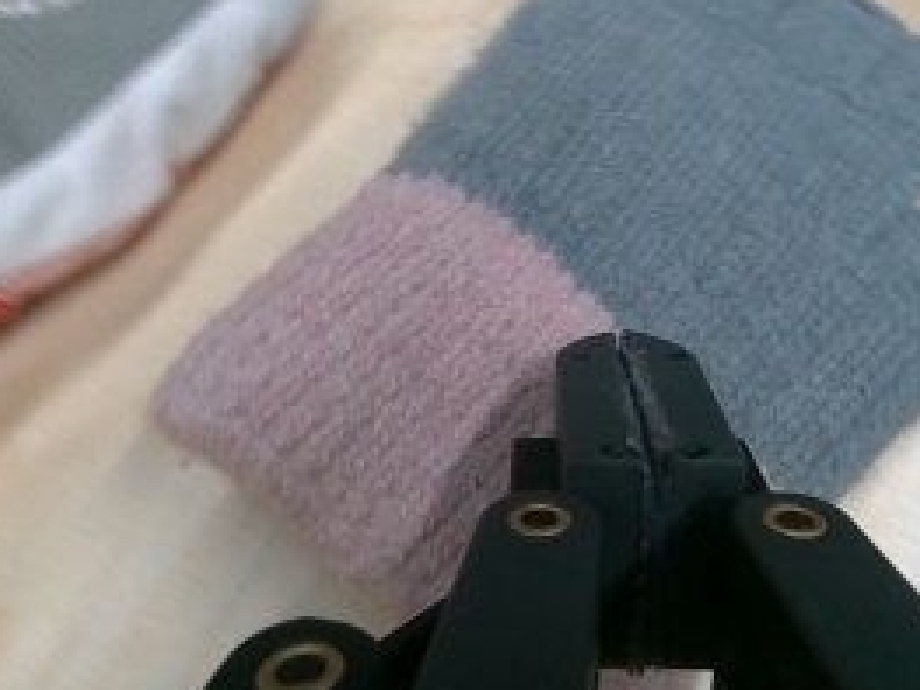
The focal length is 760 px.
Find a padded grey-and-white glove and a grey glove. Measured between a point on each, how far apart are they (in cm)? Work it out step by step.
Padded grey-and-white glove: at (22, 89), depth ≈ 11.4 cm
Grey glove: at (718, 155), depth ≈ 13.6 cm
Offset in the image plane ≈ 11.0 cm
Depth offset = 13.6 − 11.4 = 2.2 cm
Total distance = √(offset in the image plane² + depth offset²) = √(11.0² + 2.2²) = 11.2 cm
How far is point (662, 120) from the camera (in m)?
0.139
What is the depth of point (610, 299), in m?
0.118
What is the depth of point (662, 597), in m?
0.079
